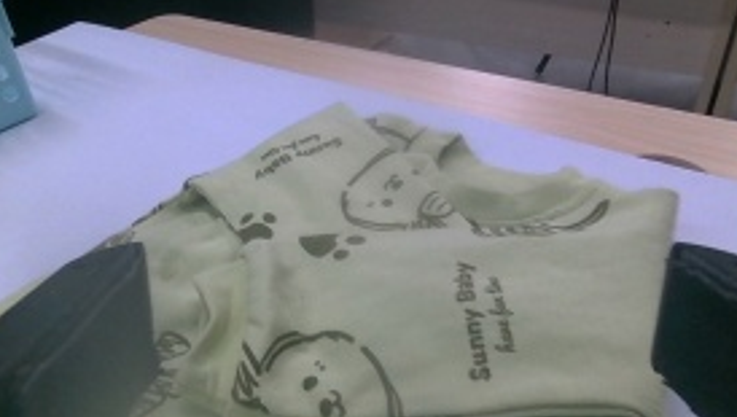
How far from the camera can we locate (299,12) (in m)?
1.342

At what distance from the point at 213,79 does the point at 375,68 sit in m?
0.129

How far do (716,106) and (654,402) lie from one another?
1362mm

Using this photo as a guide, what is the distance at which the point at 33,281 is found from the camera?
0.864 feet

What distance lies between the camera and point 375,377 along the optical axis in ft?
0.608

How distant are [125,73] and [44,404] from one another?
44.8cm

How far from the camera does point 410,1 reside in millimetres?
1558

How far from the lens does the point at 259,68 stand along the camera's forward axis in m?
0.441

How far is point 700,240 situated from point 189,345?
0.709 ft

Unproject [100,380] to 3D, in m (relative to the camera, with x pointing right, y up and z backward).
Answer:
(-0.035, -0.022, -0.074)

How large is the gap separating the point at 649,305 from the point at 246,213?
16.9cm

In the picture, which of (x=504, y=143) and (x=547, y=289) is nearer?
(x=547, y=289)

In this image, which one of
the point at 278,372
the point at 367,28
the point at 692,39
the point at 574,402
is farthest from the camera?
the point at 367,28

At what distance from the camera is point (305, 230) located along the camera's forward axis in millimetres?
257

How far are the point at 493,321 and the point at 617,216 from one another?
74mm

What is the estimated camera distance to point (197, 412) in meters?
0.195

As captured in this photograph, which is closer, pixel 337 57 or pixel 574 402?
pixel 574 402

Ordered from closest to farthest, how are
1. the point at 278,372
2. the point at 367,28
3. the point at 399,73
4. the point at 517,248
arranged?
1. the point at 278,372
2. the point at 517,248
3. the point at 399,73
4. the point at 367,28

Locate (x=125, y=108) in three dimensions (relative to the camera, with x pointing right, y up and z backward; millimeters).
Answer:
(-170, 69, -405)

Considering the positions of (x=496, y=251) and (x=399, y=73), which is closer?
(x=496, y=251)

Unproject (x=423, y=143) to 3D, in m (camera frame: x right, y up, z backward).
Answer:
(0.028, 0.033, -0.306)

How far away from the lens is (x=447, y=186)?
27.5cm

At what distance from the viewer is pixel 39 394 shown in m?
0.059
